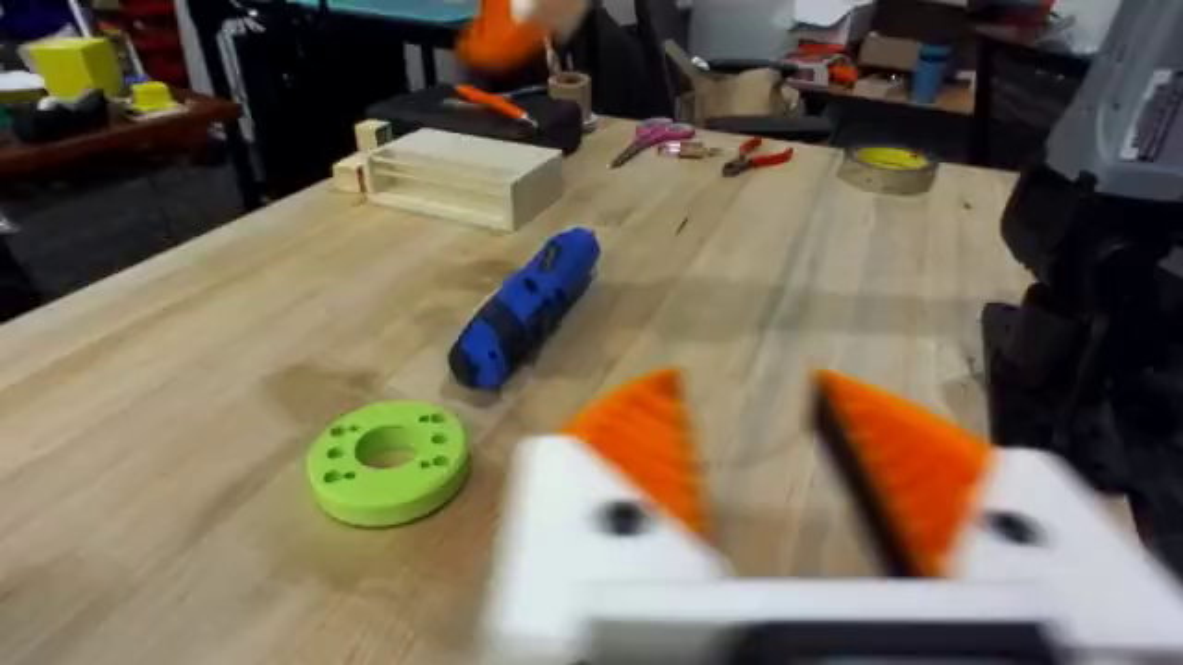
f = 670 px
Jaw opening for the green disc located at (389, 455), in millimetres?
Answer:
84 mm
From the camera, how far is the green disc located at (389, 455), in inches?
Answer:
15.7 in
